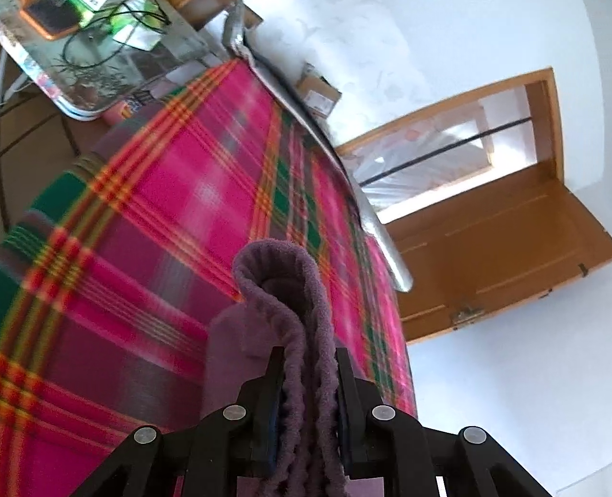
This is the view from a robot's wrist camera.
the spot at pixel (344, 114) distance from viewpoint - 142.1 centimetres
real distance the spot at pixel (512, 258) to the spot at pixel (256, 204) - 162.9 centimetres
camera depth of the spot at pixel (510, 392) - 117.1 centimetres
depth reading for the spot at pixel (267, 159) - 40.5 centimetres
